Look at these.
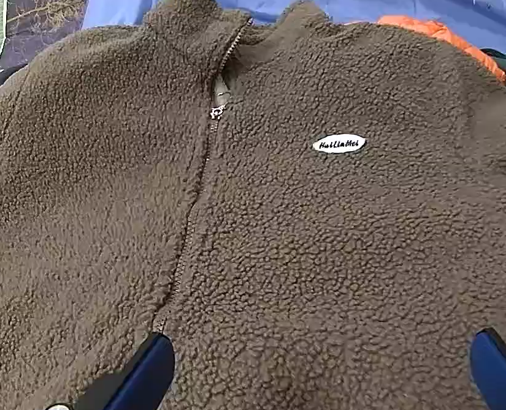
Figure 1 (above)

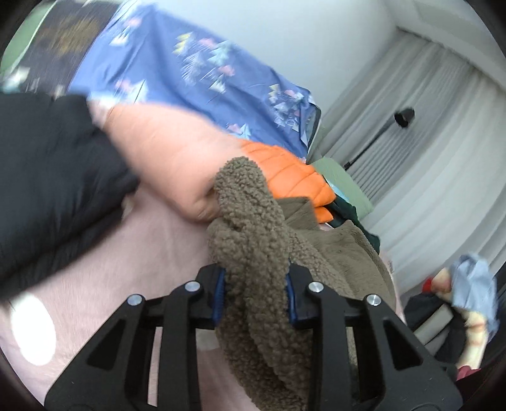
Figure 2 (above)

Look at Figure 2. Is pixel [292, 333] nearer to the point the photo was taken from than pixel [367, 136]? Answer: Yes.
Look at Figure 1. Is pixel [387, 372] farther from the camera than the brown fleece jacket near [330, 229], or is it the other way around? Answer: brown fleece jacket near [330, 229]
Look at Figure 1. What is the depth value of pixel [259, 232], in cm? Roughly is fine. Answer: 25
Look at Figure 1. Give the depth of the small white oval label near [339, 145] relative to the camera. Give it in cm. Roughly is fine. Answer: 30
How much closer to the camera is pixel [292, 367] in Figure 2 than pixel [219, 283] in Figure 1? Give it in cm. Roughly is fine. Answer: 16
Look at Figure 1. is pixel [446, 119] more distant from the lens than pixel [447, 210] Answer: Yes.
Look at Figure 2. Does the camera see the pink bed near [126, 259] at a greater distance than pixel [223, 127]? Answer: No.
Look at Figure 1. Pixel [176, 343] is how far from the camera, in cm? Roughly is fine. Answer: 19
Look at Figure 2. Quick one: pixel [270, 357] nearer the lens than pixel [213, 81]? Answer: Yes.
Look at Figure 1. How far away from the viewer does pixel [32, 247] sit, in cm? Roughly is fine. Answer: 26
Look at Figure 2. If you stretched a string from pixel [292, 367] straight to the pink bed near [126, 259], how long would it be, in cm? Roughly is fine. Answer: 20
